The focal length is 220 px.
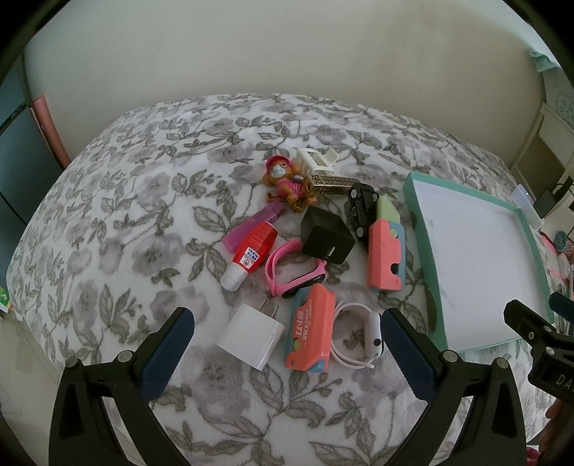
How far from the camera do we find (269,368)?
16.9 cm

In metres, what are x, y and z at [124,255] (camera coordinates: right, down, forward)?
(-0.205, 0.012, 0.225)

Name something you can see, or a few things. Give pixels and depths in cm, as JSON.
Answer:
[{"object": "white charger", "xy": [250, 337], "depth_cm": 15.9}, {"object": "floral blanket", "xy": [107, 251], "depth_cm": 22.9}, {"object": "toy carrot knife", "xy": [308, 329], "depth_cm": 15.7}, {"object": "white smartwatch", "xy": [369, 333], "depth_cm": 17.5}]

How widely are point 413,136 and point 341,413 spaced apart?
1.617ft

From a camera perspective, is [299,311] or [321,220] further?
[321,220]

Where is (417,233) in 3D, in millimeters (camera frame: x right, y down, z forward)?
(157, -16, 232)

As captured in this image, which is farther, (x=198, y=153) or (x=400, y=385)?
(x=198, y=153)

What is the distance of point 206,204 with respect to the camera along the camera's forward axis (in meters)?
0.264

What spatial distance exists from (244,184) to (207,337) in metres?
0.194

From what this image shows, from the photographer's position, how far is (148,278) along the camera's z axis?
0.691 feet

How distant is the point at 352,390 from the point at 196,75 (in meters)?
0.756

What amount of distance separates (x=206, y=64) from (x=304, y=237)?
0.601 m

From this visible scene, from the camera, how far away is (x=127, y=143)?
0.384 metres

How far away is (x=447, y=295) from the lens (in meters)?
0.195

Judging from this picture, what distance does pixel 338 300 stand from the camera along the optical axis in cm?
20.1

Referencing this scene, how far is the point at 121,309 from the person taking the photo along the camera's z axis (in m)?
0.189

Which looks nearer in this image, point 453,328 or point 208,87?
point 453,328

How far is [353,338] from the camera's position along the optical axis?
0.181 m
